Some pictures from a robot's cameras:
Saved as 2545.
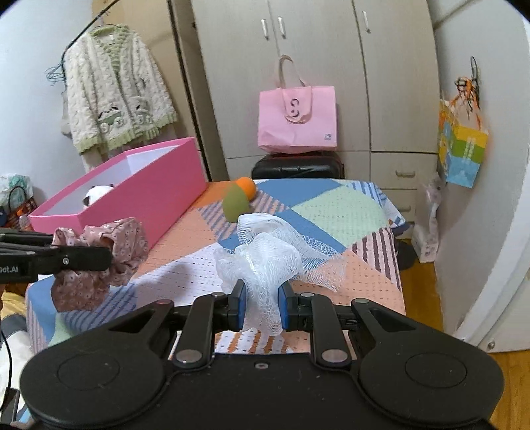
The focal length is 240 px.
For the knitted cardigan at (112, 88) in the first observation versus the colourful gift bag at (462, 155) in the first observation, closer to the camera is the colourful gift bag.
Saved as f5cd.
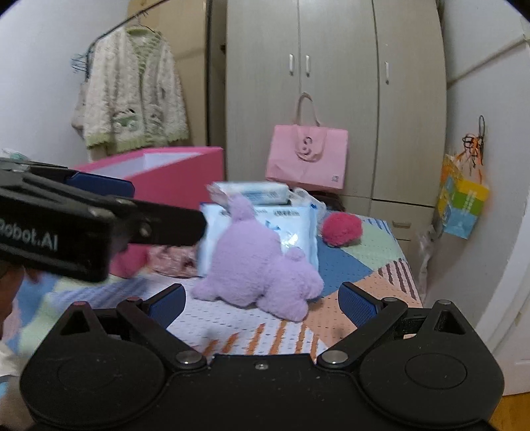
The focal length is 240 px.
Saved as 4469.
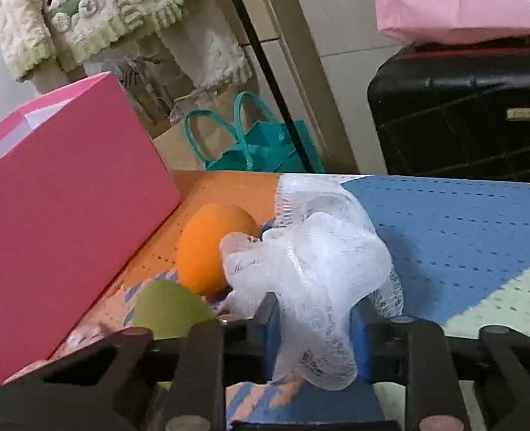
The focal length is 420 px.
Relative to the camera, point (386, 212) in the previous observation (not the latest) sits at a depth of 106.6 cm.
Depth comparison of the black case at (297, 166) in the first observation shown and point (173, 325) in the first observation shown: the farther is the black case at (297, 166) in the first observation shown.
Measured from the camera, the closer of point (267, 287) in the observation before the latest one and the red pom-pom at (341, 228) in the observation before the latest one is point (267, 287) in the observation before the latest one.
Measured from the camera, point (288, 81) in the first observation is 90.4 cm away.
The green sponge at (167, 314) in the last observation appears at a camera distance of 16.6 cm.
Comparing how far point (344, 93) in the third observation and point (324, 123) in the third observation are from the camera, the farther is point (324, 123) in the third observation.
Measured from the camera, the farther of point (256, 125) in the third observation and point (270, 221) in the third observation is point (256, 125) in the third observation.
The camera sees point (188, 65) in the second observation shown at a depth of 110.9 cm.
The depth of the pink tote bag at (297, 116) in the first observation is 87.9 cm.
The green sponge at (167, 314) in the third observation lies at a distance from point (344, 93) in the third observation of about 91.7 cm.
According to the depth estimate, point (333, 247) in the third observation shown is 13.9 cm from the camera.
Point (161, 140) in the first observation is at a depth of 122.5 cm.
